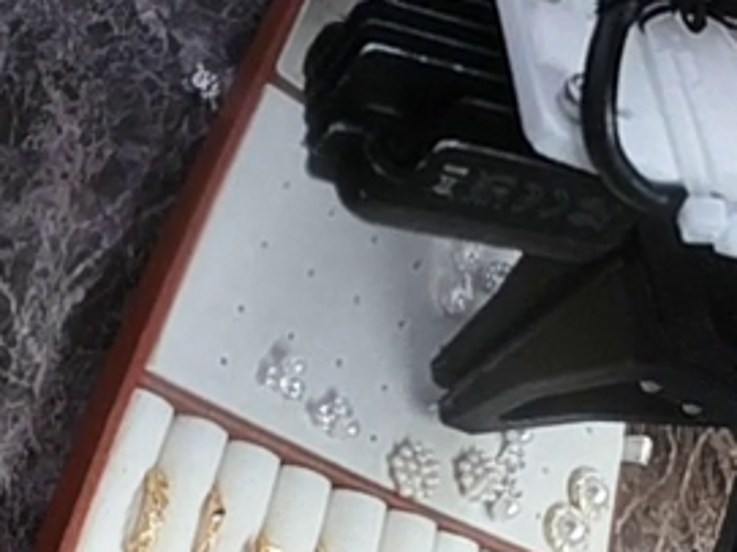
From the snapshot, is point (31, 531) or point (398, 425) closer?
point (31, 531)

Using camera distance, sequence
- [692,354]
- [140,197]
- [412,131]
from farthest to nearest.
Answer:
[140,197] > [692,354] > [412,131]

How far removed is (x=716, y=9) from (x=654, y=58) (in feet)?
0.077

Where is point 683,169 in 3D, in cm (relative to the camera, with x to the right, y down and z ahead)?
(4.5, -1.5, 12.8)

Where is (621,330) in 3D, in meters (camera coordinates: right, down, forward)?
(0.051, 0.011, 0.183)

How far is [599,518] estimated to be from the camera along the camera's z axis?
264mm

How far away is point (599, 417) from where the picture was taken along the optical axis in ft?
0.739

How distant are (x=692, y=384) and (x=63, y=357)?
0.463 ft

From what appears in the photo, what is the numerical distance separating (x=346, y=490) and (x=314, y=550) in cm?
1.8

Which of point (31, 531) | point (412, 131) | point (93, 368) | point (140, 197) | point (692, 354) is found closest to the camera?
point (412, 131)

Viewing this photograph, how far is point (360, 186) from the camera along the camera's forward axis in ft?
0.419

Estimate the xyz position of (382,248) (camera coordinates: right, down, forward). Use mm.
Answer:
(4, -7, 250)

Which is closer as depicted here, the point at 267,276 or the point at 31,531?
the point at 31,531

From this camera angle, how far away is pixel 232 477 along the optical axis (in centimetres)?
20.6

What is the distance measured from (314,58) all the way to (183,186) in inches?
4.18

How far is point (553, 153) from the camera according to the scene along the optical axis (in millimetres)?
123

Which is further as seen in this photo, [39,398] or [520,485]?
[520,485]

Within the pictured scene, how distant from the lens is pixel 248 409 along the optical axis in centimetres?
21.2

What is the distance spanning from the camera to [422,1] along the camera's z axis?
13.3 centimetres

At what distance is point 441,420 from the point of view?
239 millimetres

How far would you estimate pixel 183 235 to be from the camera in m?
0.217

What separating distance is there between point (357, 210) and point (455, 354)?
4.19 inches

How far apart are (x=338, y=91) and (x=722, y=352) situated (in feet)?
0.310
